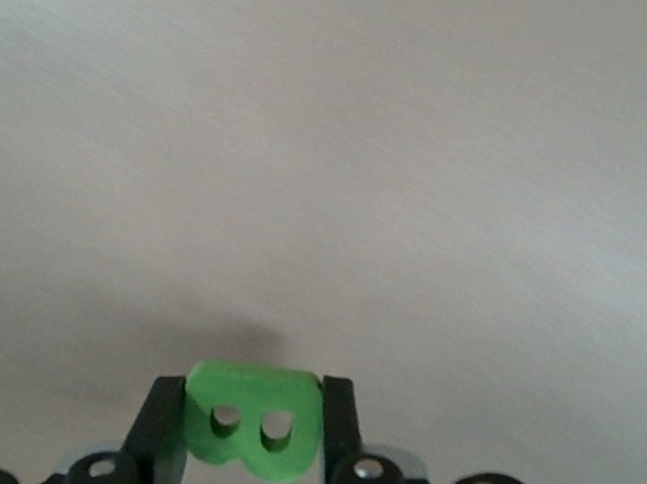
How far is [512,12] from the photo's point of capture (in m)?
0.178

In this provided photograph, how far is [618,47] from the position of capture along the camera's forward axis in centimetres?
18.2

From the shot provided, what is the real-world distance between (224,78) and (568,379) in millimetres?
125

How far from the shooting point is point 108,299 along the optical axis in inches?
6.97

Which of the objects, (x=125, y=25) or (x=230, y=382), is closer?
(x=230, y=382)

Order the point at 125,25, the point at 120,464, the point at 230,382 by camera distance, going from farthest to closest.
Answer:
the point at 125,25
the point at 230,382
the point at 120,464

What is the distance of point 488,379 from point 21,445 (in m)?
0.127

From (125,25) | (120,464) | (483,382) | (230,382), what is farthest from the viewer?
(483,382)

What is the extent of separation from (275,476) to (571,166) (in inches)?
4.39

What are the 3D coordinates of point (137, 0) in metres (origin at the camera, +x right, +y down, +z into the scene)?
(-0.049, -0.063, 0.169)

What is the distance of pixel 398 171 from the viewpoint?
0.592ft

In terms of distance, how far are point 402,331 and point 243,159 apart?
6.3 cm

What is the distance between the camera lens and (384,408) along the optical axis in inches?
7.40

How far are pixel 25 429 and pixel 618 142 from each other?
0.585 ft

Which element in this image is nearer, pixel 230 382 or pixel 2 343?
pixel 230 382

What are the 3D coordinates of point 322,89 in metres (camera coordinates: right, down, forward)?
(0.000, -0.041, 0.176)

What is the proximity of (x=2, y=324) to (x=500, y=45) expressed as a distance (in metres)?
0.152

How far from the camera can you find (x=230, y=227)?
0.178 m

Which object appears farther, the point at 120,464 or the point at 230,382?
the point at 230,382

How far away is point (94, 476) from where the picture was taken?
11.8 cm

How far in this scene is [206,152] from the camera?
175mm

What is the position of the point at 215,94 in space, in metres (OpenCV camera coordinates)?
(-0.029, -0.039, 0.173)

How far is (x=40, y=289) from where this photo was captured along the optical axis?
175mm
